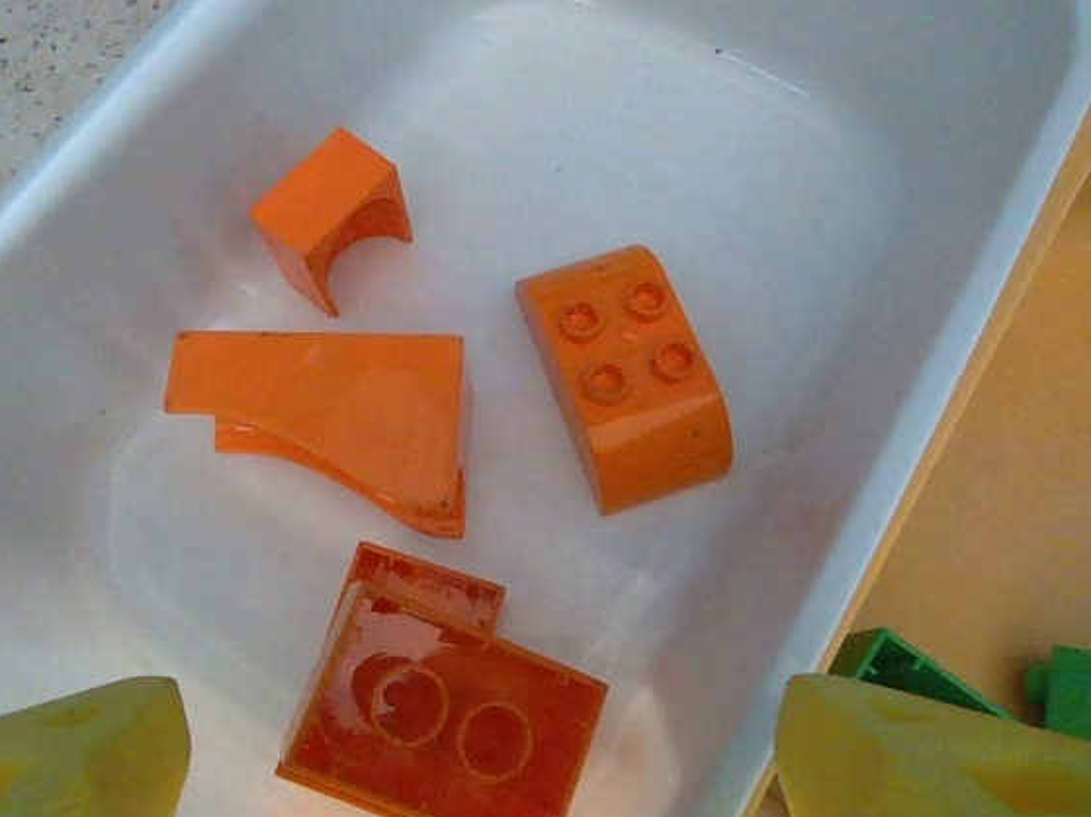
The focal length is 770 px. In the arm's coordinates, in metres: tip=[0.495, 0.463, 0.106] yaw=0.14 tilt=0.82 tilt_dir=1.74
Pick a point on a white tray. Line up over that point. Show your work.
White tray: pixel (55, 227)
Going straight down, the gripper lands at: (485, 714)
Error right in the picture ≈ -0.085 m
Error up in the picture ≈ 0.092 m
Picture right, in the arm's axes = (cos(yaw), sin(yaw)) = (cos(0.14), sin(0.14)) = (0.990, 0.140)
Picture up, in the arm's axes = (-sin(yaw), cos(yaw)) = (-0.140, 0.990)
Move = error right × picture right + error up × picture up = -0.085 × (0.990, 0.140) + 0.092 × (-0.140, 0.990) = (-0.097, 0.079) m
Goal = tip + move = (0.495, 0.463) + (-0.097, 0.079) = (0.398, 0.542) m
Distance to move = √((-0.097)² + 0.079²) = 0.125 m
Already lined up (within 0.02 m)? 0.125 ≥ 0.02, so no
